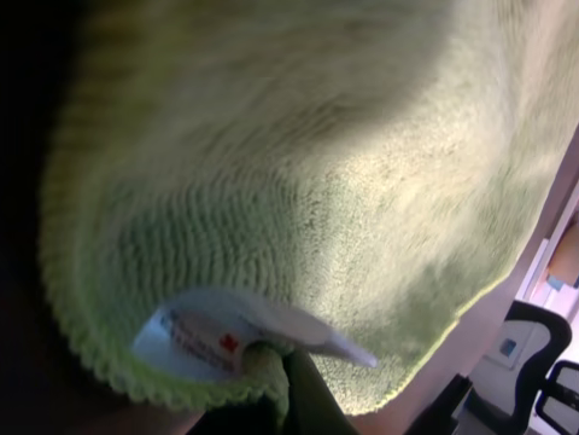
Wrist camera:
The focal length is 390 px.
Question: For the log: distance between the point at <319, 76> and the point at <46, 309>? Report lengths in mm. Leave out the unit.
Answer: 72

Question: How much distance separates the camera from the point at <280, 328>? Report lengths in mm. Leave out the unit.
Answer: 99

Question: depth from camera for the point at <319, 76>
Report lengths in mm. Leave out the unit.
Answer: 88

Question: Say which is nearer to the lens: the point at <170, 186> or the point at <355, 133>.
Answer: point at <170, 186>

